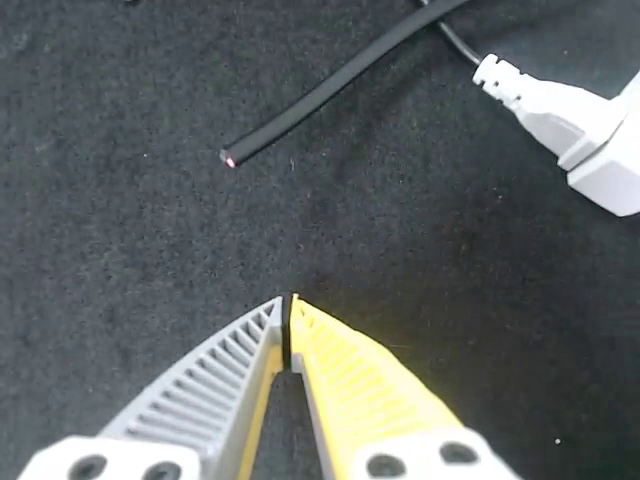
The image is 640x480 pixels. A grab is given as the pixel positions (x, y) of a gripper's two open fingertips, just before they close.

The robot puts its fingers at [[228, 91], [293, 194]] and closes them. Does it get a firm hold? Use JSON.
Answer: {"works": true}

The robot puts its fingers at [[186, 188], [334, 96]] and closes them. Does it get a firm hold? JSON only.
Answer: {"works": false, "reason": "slips"}

